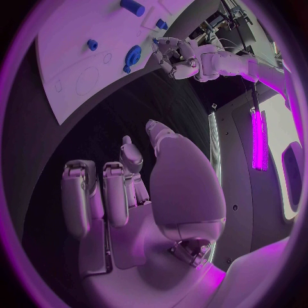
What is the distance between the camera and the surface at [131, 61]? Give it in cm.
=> 20.7
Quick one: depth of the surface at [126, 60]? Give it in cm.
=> 19.3
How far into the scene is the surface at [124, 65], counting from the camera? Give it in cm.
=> 21.3
